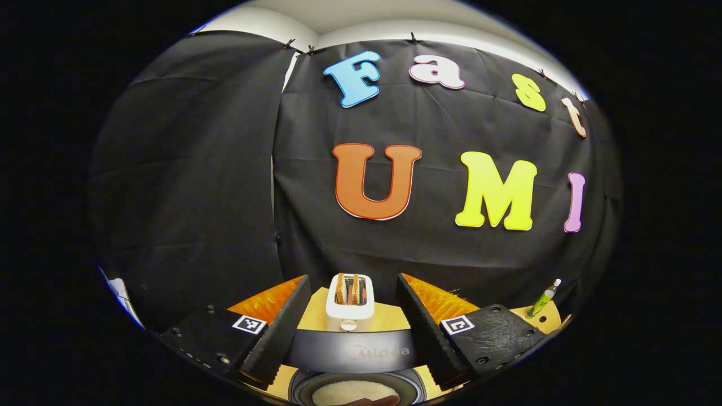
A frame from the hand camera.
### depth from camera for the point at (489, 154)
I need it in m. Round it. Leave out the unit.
0.52

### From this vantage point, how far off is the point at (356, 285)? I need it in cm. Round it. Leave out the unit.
45

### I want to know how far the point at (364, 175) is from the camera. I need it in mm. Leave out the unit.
654

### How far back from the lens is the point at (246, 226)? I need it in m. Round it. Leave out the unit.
0.63

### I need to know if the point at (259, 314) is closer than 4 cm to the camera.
no

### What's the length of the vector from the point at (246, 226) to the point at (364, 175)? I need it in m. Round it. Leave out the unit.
0.53

